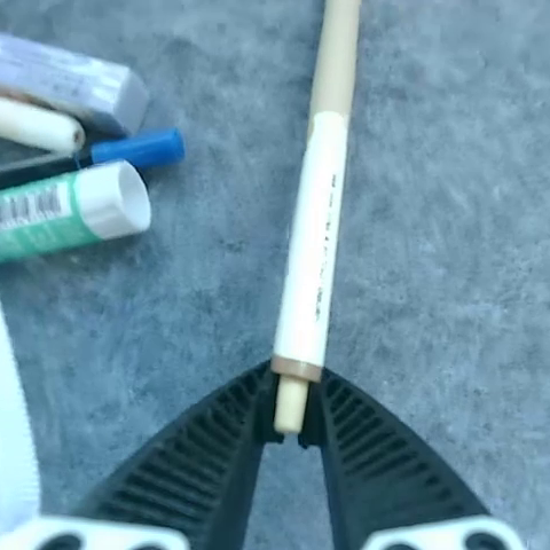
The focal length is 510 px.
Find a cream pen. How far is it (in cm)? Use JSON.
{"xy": [15, 122], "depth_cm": 15.4}
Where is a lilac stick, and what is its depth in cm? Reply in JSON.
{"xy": [50, 77], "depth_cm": 15.2}
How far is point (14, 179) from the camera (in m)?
0.156
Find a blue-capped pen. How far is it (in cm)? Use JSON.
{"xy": [136, 149], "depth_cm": 15.2}
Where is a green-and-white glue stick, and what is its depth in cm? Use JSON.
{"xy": [62, 212], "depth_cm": 14.3}
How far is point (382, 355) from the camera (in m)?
0.145
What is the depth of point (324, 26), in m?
0.147
